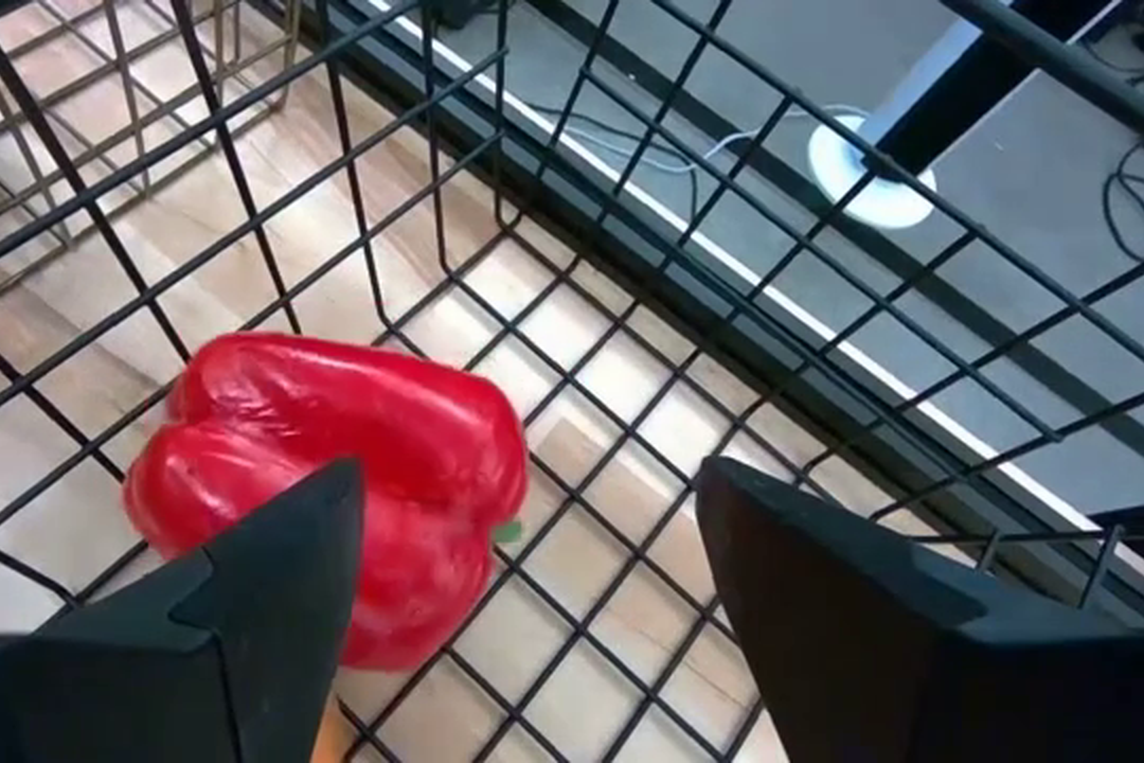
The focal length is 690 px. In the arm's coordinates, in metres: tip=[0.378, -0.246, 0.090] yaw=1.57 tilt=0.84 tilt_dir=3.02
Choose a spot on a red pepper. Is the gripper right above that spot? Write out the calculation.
Red pepper: pixel (414, 456)
Spot straight below the gripper: (507, 554)
Error right in the picture ≈ -0.021 m
Error up in the picture ≈ 0.015 m
Picture right, in the arm's axes = (cos(yaw), sin(yaw)) = (cos(1.57), sin(1.57)) = (0.001, 1.000)
Picture up, in the arm's axes = (-sin(yaw), cos(yaw)) = (-1.000, 0.001)
Move = error right × picture right + error up × picture up = -0.021 × (0.001, 1.000) + 0.015 × (-1.000, 0.001) = (-0.015, -0.021) m
Goal = tip + move = (0.378, -0.246) + (-0.015, -0.021) = (0.363, -0.267) m
Length of the move = √((-0.015)² + (-0.021)²) = 0.026 m
Lined up (within 0.02 m)? 0.026 ≥ 0.02, so no
